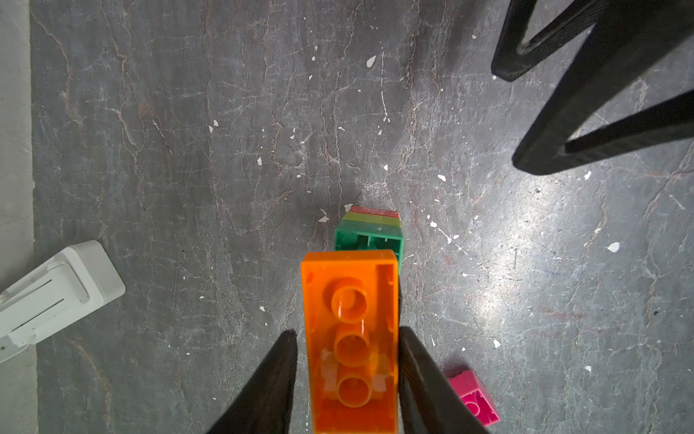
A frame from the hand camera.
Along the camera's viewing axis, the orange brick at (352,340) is 8.9 centimeters out.
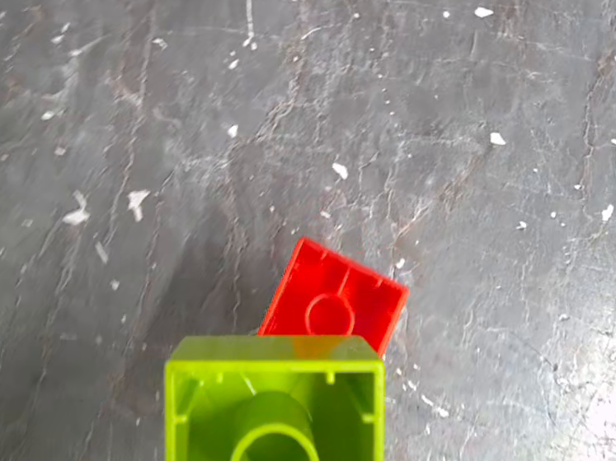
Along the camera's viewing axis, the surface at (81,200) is 21.3 centimeters out.
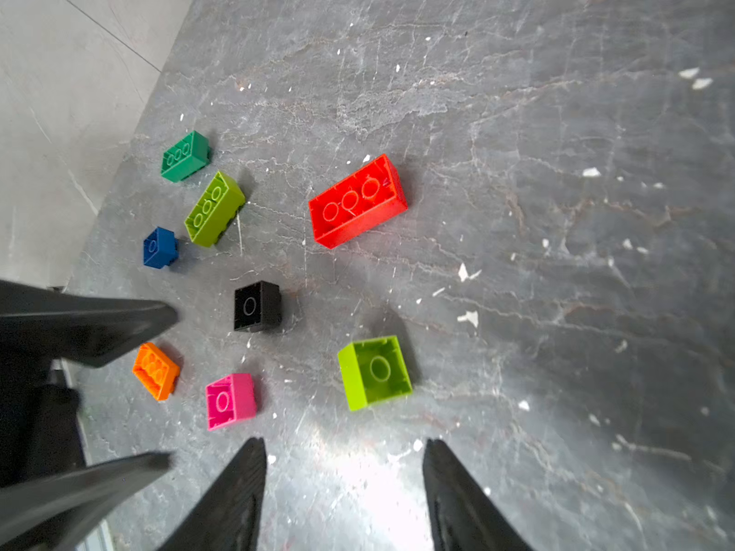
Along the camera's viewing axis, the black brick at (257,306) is 23.0 centimeters out.
